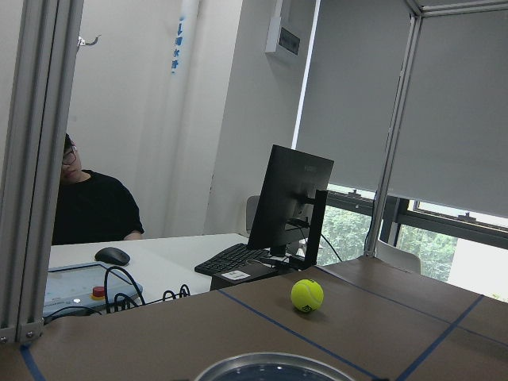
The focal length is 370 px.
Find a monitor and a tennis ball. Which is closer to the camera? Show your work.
Monitor: at (291, 204), depth ≈ 122.7 cm
Tennis ball: at (307, 295), depth ≈ 76.0 cm
Comparison: 76.0 < 122.7
Closer to the camera: tennis ball
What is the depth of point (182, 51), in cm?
255.8
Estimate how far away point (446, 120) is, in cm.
247.6
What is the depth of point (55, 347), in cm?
50.3
